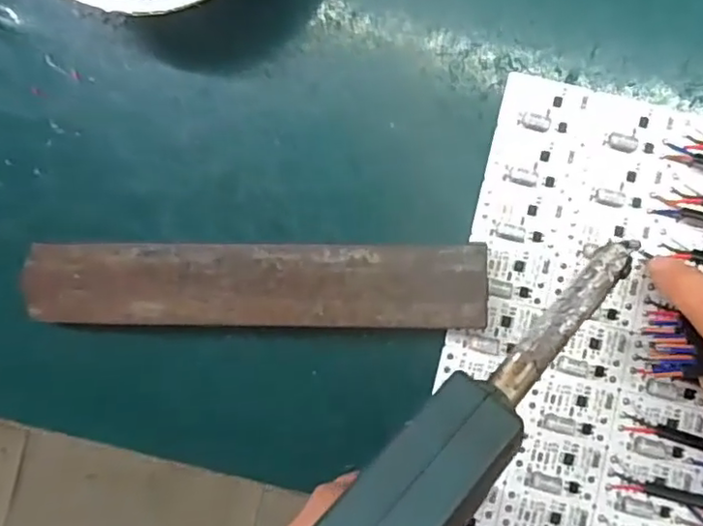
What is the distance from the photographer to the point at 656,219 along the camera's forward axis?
0.833 ft

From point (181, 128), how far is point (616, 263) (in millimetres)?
203

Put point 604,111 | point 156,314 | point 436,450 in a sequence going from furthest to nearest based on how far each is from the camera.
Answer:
point 156,314
point 604,111
point 436,450

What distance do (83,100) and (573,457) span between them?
10.91 inches

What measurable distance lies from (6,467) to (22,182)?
100.7 cm

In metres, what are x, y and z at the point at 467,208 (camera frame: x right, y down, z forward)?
(0.053, -0.025, 0.268)

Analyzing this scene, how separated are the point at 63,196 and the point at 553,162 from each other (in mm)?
227

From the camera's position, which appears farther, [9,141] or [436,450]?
[9,141]

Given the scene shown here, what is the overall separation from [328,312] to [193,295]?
2.35 inches

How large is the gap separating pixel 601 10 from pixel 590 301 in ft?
0.455

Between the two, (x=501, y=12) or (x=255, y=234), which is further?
(x=255, y=234)

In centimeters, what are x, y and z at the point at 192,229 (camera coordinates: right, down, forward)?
(-7.0, -1.7, 29.3)

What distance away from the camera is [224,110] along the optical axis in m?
0.286

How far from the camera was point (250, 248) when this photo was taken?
271 millimetres

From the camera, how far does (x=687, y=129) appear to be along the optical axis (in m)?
0.246

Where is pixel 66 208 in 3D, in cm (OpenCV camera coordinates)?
(-12.9, -2.8, 30.2)

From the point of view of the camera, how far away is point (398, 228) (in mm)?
276

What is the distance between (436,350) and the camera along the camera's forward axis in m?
0.278

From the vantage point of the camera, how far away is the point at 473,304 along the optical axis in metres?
0.252

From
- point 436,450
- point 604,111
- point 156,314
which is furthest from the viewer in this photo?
point 156,314

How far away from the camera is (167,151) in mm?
293

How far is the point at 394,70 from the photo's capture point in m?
0.268

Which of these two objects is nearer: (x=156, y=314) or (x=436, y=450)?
(x=436, y=450)
